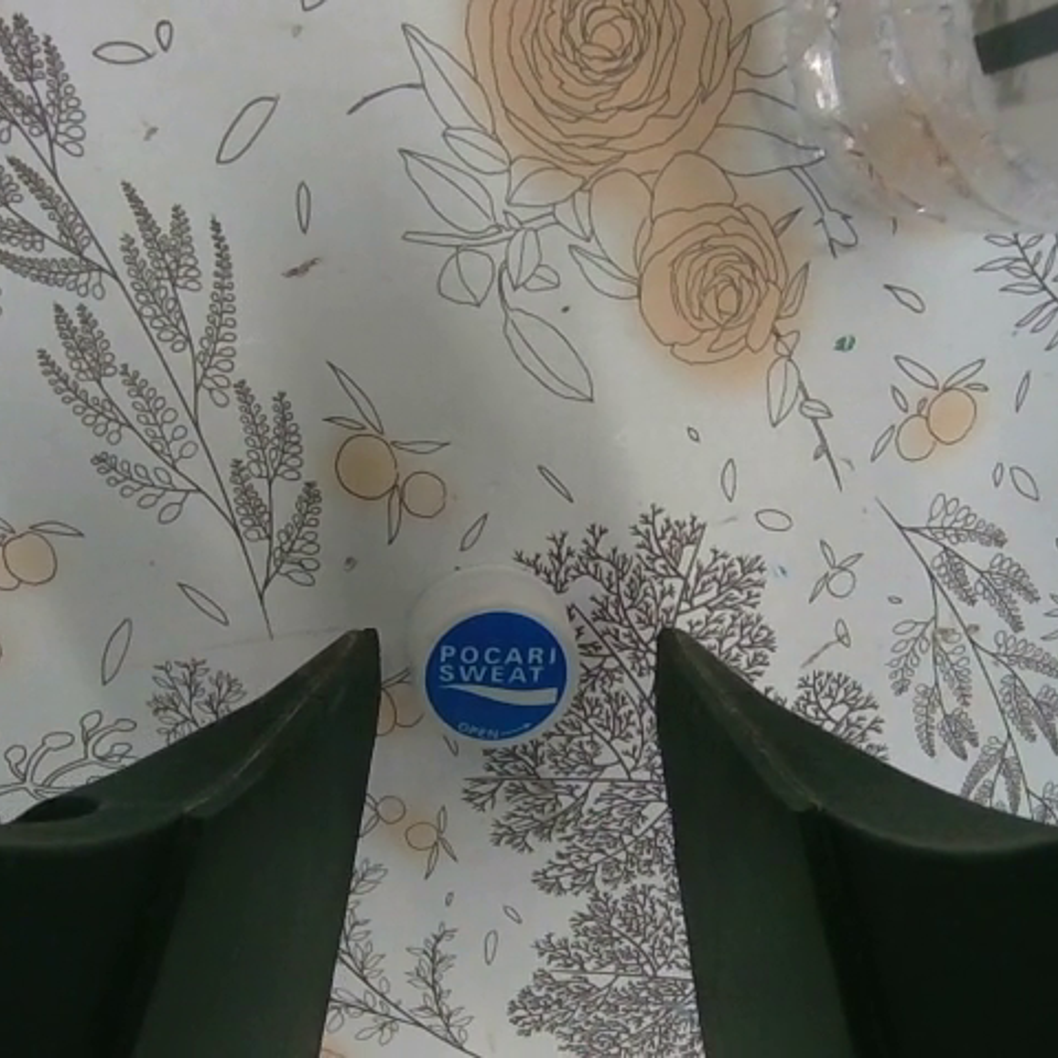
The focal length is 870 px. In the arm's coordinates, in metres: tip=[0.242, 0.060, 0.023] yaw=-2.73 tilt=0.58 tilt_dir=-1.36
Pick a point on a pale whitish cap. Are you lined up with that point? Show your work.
Pale whitish cap: pixel (494, 662)
Where the gripper would land: (515, 649)
Gap right in the image ≈ -0.004 m
Gap up in the image ≈ -0.002 m
Image right, in the arm's axes = (cos(yaw), sin(yaw)) = (cos(-2.73), sin(-2.73)) = (-0.916, -0.400)
Image up, in the arm's axes = (-sin(yaw), cos(yaw)) = (0.400, -0.916)
Move = gap right · image right + gap up · image up = -0.004 · (-0.916, -0.400) + (-0.002) · (0.400, -0.916) = (0.003, 0.003) m
Target = tip + move = (0.242, 0.060) + (0.003, 0.003) = (0.245, 0.063) m
Length of the move = √(0.003² + 0.003²) = 0.004 m
Lined up (within 0.02 m)? 0.004 < 0.02, so yes
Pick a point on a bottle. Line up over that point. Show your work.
Bottle: pixel (990, 115)
Where the gripper would land: (515, 649)
Gap right in the image ≈ 0.048 m
Gap up in the image ≈ 0.078 m
Image right, in the arm's axes = (cos(yaw), sin(yaw)) = (cos(-2.73), sin(-2.73)) = (-0.916, -0.400)
Image up, in the arm's axes = (-sin(yaw), cos(yaw)) = (0.400, -0.916)
Move = gap right · image right + gap up · image up = 0.048 · (-0.916, -0.400) + 0.078 · (0.400, -0.916) = (-0.013, -0.091) m
Target = tip + move = (0.242, 0.060) + (-0.013, -0.091) = (0.229, -0.031) m
Length of the move = √((-0.013)² + (-0.091)²) = 0.092 m
Lined up before the move (within 0.02 m)? 0.092 ≥ 0.02, so no
